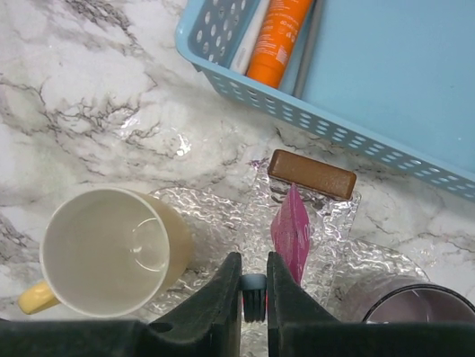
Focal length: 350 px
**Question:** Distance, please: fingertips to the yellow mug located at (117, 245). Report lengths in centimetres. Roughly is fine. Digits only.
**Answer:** 19

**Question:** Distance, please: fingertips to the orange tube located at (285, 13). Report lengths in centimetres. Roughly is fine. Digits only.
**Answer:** 24

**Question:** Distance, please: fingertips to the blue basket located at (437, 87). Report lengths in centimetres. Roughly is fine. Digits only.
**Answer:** 26

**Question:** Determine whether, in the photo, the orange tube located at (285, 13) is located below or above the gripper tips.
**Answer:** above

